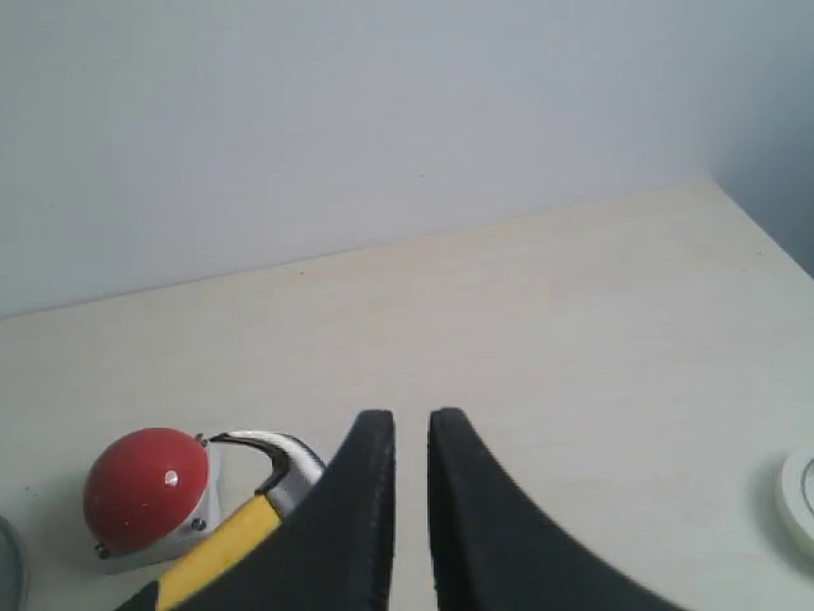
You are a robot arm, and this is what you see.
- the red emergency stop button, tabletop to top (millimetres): 75
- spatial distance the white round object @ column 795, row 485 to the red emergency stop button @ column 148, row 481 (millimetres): 443
